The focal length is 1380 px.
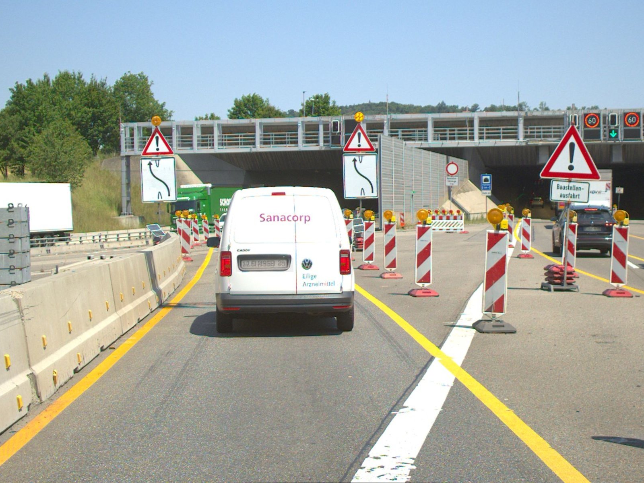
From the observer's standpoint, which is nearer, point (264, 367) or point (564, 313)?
point (264, 367)

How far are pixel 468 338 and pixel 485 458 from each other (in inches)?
312

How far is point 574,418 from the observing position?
33.5ft

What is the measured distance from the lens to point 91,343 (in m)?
13.6

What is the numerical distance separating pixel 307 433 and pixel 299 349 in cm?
573

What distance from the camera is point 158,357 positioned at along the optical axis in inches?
569

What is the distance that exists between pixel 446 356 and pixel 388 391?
2807 mm

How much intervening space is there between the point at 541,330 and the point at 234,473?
9.96 meters

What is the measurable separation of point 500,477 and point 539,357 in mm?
6475

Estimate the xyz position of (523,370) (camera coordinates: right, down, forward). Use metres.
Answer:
(1.93, 1.23, 13.22)

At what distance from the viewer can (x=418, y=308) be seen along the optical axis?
21.4 m

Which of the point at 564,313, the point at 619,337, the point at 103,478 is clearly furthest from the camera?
the point at 564,313

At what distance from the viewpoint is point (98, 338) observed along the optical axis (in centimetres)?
1410

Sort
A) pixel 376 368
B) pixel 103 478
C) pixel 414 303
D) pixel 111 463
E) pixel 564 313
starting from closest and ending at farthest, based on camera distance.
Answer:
pixel 103 478, pixel 111 463, pixel 376 368, pixel 564 313, pixel 414 303

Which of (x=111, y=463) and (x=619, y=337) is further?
(x=619, y=337)

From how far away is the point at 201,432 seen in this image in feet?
31.9

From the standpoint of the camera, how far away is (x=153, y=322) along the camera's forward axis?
19185 millimetres

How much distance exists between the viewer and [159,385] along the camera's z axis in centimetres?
1219

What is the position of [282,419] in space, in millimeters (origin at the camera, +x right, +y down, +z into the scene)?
(-289, 1302, 10184)

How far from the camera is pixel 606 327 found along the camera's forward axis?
18.1 m

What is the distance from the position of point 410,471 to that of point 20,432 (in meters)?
3.09

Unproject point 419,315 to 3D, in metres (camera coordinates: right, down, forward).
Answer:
(1.41, 1.07, 20.00)

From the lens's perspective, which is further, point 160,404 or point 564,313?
point 564,313
